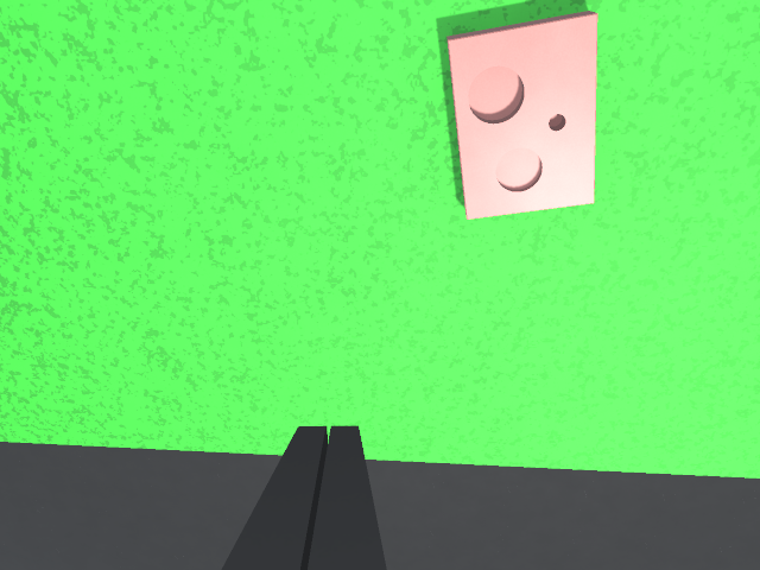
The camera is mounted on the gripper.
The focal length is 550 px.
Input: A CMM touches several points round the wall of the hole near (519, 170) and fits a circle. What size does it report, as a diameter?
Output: 1 inch
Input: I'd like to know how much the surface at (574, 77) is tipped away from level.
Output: 0 degrees
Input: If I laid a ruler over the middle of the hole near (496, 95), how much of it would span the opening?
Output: 1 inch
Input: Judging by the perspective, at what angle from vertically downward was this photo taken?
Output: 30 degrees
